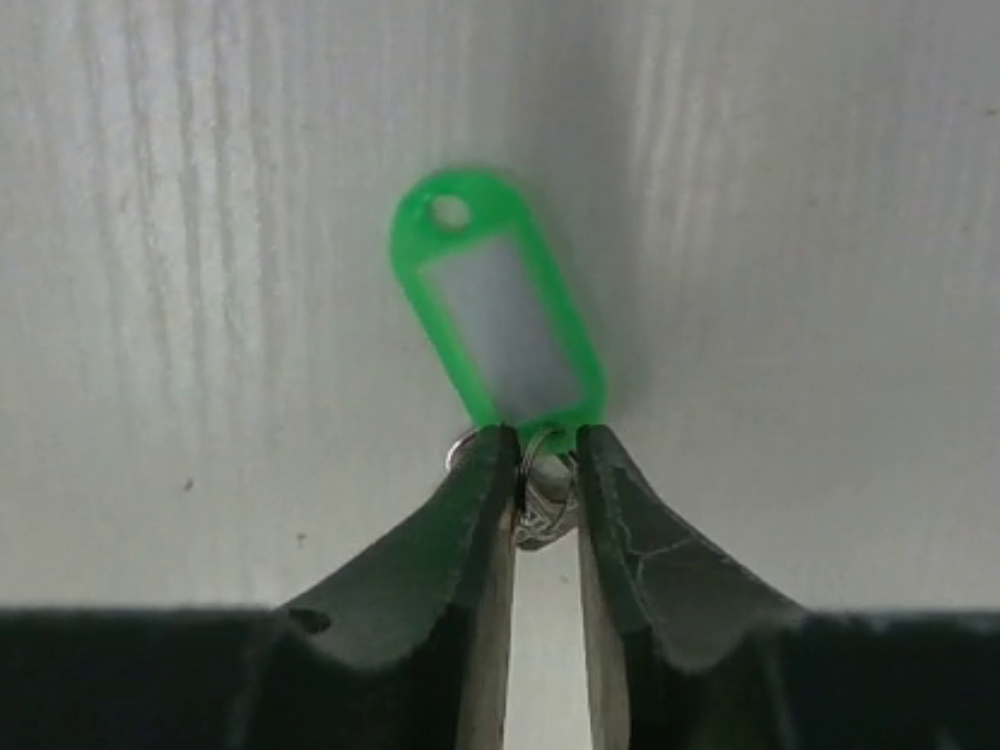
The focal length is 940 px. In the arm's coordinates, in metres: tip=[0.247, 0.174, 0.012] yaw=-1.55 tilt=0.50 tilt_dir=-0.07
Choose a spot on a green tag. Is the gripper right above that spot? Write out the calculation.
Green tag: at (475, 271)
Where the gripper would land: (546, 432)
Gap right in the image ~ -0.010 m
Gap up in the image ~ 0.027 m
Image right, in the arm's axes = (cos(yaw), sin(yaw)) = (cos(-1.55), sin(-1.55)) = (0.021, -1.000)
Image up, in the arm's axes = (-sin(yaw), cos(yaw)) = (1.000, 0.021)
Move = gap right * image right + gap up * image up = -0.010 * (0.021, -1.000) + 0.027 * (1.000, 0.021) = (0.027, 0.011) m
New position = tip + move = (0.247, 0.174) + (0.027, 0.011) = (0.274, 0.185) m
Length of the move = sqrt(0.027**2 + 0.011**2) = 0.029 m
Lined up (within 0.02 m)? 0.029 >= 0.02, so no
